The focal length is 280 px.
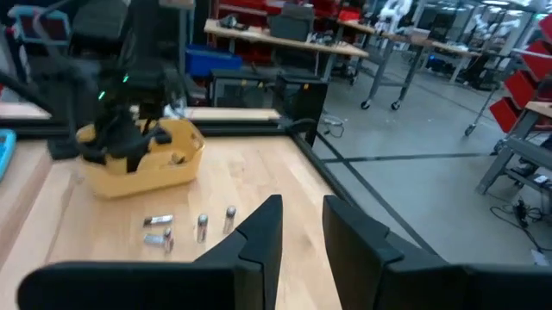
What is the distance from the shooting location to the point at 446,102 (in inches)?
193.01

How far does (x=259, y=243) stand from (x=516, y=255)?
2432mm

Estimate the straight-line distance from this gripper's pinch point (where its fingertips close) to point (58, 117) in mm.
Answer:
375

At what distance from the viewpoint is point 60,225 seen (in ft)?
1.33

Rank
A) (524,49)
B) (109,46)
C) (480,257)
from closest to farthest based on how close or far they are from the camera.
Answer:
(109,46), (480,257), (524,49)

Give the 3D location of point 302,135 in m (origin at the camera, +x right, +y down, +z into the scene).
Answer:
(0.071, -0.062, 0.804)

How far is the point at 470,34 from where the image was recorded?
4.65m

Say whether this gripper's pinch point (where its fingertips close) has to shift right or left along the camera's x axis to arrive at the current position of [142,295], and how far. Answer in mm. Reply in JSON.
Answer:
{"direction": "left", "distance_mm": 28}

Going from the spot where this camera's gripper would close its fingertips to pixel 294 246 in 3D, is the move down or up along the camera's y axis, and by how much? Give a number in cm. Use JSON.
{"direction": "down", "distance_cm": 12.8}

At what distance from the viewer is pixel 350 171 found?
2339 millimetres

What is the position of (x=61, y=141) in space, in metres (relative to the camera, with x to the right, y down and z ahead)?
(-0.326, -0.023, 0.414)

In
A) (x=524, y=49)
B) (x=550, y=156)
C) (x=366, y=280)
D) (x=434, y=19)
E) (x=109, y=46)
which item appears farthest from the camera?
(x=434, y=19)

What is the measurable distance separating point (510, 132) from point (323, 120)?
221.2 centimetres

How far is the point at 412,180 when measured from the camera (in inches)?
94.36

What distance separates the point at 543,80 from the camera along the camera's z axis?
108.50 inches

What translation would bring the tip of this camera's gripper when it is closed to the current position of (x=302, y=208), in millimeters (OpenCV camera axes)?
(37, 81, 426)

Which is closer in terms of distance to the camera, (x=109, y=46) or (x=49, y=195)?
(x=109, y=46)

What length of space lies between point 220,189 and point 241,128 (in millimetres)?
244

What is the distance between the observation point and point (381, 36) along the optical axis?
128.04 inches

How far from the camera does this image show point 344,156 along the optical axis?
100.02 inches

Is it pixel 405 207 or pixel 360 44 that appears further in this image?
pixel 360 44

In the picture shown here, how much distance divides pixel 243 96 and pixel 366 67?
2.58 metres

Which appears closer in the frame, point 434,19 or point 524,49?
point 524,49

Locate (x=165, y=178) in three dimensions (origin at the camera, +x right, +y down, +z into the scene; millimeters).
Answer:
(-207, 40, 509)

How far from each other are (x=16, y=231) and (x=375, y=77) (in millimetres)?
3733

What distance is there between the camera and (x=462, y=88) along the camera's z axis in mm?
5572

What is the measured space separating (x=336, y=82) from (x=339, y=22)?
1252 mm
